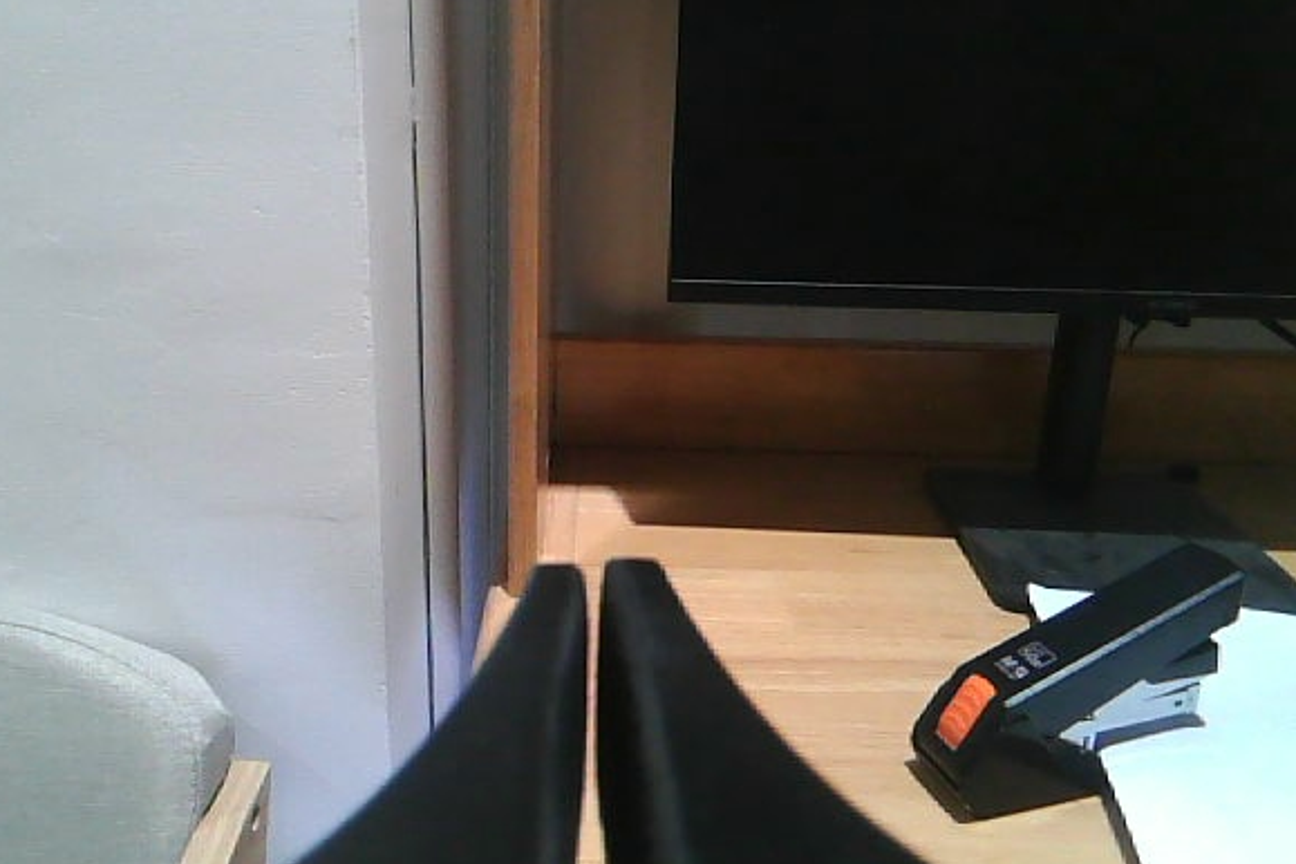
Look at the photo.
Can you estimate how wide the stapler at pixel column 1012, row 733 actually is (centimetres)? about 5.8 centimetres
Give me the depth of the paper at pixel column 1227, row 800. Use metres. about 0.444 metres
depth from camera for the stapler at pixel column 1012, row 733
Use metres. about 0.442 metres
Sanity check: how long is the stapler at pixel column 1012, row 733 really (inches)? about 5.7 inches
